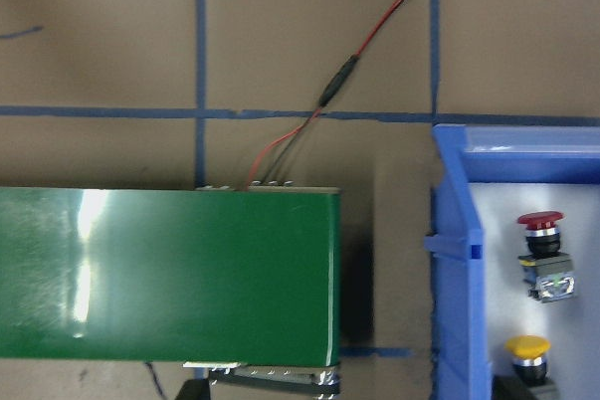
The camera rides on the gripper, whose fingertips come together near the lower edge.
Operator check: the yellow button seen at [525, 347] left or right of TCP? Right
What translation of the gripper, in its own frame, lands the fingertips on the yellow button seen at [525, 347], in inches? Right by 7.1 in, down by 3.2 in and forward by 10.0 in
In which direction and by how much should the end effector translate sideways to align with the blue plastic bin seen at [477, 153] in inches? Right by 5.0 in
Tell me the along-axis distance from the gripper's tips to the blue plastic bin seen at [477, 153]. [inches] About 9.7 in
